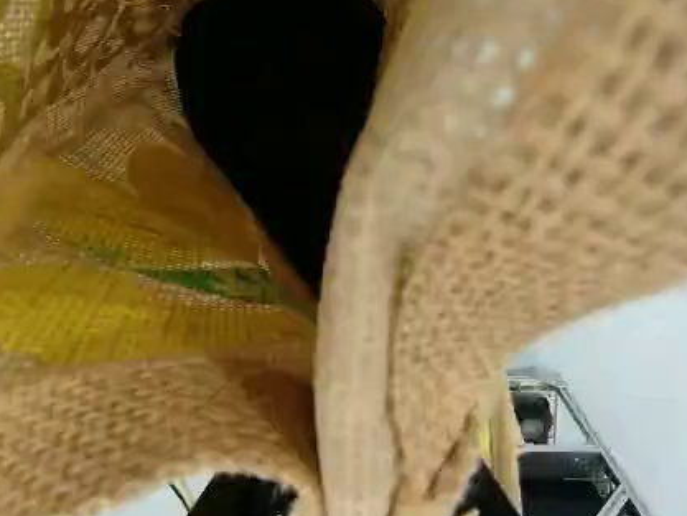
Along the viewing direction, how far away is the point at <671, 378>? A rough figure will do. 0.94 m.
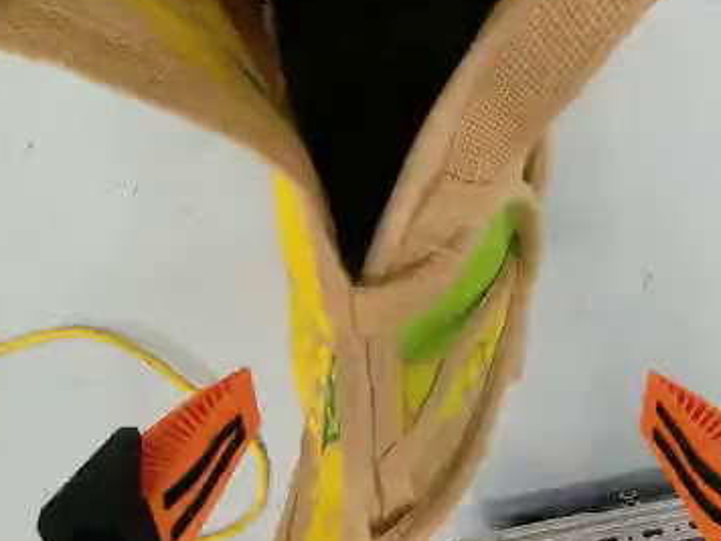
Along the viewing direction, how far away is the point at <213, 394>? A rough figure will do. 0.17 m.
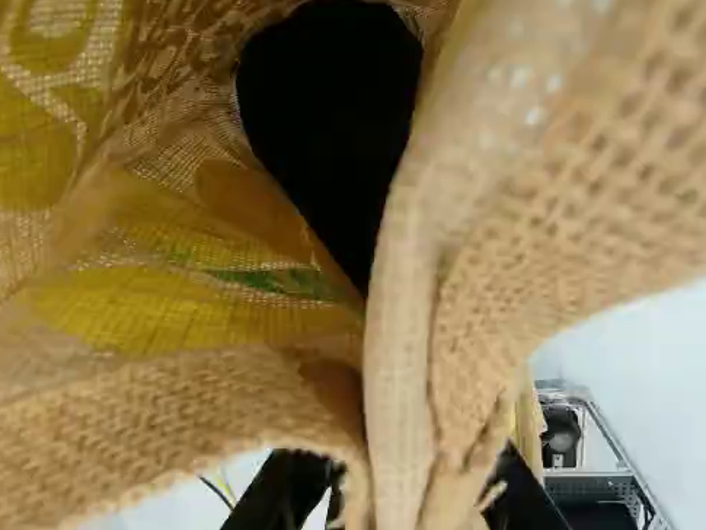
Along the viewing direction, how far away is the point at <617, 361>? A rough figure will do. 0.81 m.
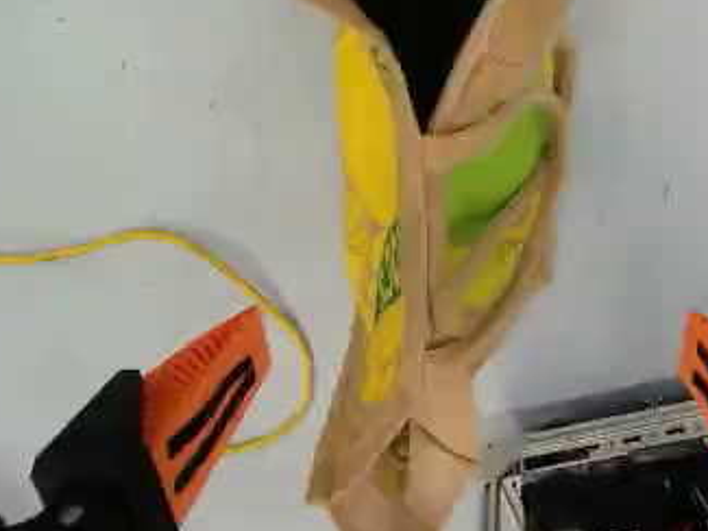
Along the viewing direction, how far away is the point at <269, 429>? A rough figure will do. 0.83 m.
